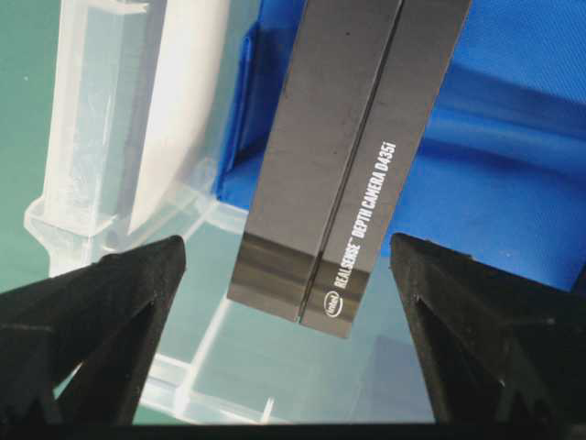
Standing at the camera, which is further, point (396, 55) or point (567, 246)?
point (567, 246)

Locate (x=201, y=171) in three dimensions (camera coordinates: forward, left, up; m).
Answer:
(0.282, 0.041, 0.026)

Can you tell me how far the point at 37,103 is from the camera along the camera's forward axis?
0.342m

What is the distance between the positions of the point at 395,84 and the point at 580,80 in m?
0.121

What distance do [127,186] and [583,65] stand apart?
0.675 feet

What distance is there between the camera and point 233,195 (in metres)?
0.320

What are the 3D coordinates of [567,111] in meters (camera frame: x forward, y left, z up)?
(0.278, -0.130, 0.054)

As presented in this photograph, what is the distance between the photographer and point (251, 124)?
0.975ft

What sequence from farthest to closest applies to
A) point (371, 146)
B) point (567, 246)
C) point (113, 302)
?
point (567, 246)
point (371, 146)
point (113, 302)

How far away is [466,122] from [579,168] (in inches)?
2.29

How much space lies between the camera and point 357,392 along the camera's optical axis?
27.3 cm

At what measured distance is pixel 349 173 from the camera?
21.5cm

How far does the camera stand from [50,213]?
0.194m

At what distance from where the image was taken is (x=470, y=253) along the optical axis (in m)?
0.313

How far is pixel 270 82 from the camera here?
0.284 metres

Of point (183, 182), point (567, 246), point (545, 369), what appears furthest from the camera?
point (567, 246)

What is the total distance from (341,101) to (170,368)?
11.8cm

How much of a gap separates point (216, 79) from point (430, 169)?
0.119 meters

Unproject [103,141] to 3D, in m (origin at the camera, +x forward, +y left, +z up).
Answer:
(0.185, 0.058, 0.027)

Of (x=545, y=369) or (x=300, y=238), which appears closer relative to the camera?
(x=545, y=369)

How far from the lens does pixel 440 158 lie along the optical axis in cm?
29.9

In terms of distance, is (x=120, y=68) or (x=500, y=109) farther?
(x=500, y=109)

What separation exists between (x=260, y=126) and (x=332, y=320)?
111 millimetres
